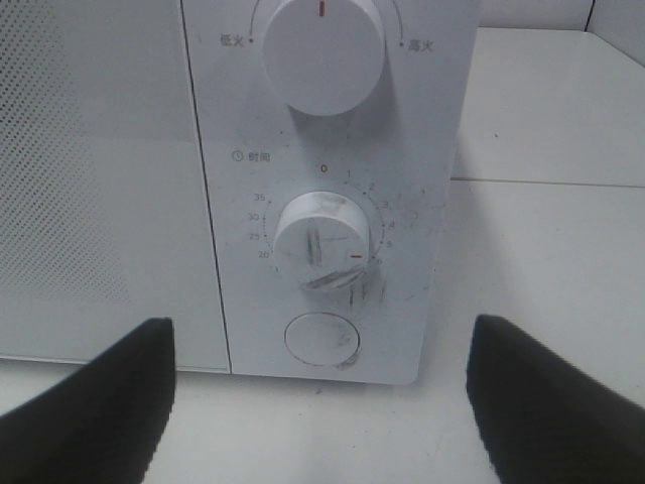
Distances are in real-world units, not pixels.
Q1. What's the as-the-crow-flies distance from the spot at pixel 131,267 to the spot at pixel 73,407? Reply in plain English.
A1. I get 15.5 cm.

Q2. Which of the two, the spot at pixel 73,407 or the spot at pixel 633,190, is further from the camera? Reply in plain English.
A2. The farther one is the spot at pixel 633,190.

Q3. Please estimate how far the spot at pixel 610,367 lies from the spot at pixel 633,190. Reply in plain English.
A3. Roughly 24.6 cm in a straight line.

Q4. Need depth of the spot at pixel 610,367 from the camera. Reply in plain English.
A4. I'd estimate 28.9 cm.

